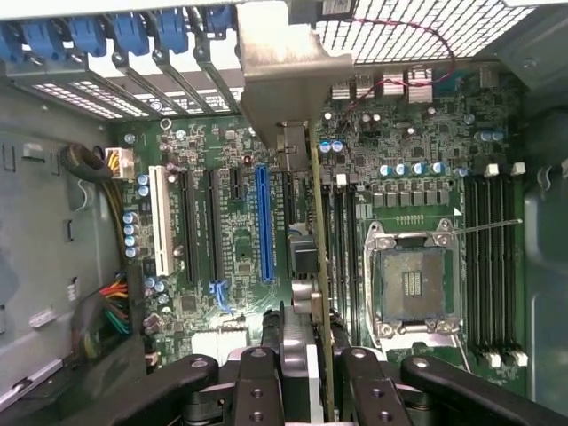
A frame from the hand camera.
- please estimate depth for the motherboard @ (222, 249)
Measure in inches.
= 11.1
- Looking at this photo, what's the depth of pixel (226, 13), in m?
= 0.156
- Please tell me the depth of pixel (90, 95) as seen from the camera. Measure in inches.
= 8.2
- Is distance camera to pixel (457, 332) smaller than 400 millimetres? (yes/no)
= yes
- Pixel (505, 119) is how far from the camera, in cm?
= 27.3
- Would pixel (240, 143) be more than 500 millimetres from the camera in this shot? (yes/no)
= no
